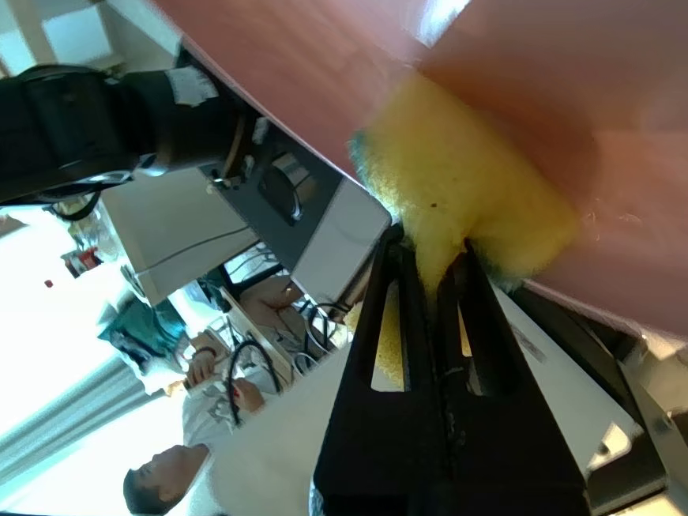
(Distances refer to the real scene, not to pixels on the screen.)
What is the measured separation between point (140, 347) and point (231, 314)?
8.482 feet

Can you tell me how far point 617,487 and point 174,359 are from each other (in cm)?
404.0

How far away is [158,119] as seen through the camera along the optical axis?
1.343ft

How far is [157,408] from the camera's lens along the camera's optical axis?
4592 mm

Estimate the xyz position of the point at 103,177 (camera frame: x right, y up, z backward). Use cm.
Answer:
(-17.6, 5.9, -38.4)

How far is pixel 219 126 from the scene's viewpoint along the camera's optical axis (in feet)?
1.467

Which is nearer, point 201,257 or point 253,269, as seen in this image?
point 201,257

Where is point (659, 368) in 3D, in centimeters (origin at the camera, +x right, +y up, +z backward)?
(70.0, -24.5, -108.3)

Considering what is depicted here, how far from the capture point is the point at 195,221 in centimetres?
163.9

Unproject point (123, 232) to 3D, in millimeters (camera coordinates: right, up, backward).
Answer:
(-614, 70, -1462)

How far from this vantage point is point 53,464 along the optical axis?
4.211 m

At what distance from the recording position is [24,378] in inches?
156.32

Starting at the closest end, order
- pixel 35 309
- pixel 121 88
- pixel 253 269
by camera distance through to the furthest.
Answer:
pixel 121 88
pixel 253 269
pixel 35 309

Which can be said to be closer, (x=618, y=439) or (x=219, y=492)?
(x=219, y=492)

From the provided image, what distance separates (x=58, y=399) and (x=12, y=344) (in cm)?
82.2

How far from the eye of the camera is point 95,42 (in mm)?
2973

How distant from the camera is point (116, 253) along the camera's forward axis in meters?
1.547

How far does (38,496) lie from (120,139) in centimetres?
469.3

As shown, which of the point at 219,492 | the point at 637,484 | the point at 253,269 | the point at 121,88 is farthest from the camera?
the point at 253,269

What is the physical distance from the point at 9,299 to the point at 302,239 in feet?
12.392

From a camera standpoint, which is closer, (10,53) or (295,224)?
(295,224)

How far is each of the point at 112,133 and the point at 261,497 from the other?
291 mm

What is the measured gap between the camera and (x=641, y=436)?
1.110 ft
